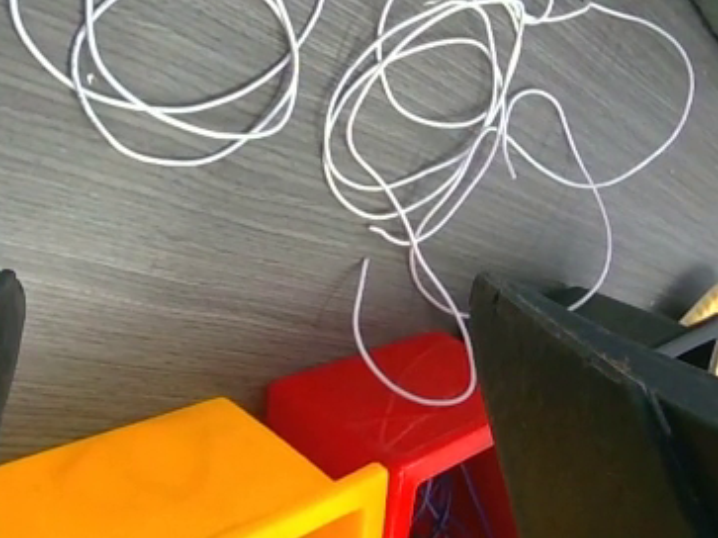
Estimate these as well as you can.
In this image, the yellow bin located at [173, 537] sits on the gripper's left.
